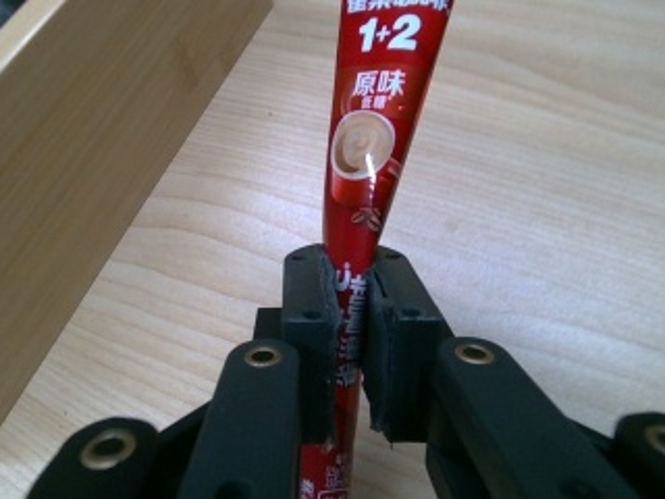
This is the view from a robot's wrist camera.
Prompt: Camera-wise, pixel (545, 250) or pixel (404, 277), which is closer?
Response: pixel (404, 277)

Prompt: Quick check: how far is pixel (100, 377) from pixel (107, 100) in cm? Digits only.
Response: 9.4

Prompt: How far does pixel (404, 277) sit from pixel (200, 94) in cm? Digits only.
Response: 14.6

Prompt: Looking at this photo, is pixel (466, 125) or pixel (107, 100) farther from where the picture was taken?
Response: pixel (466, 125)

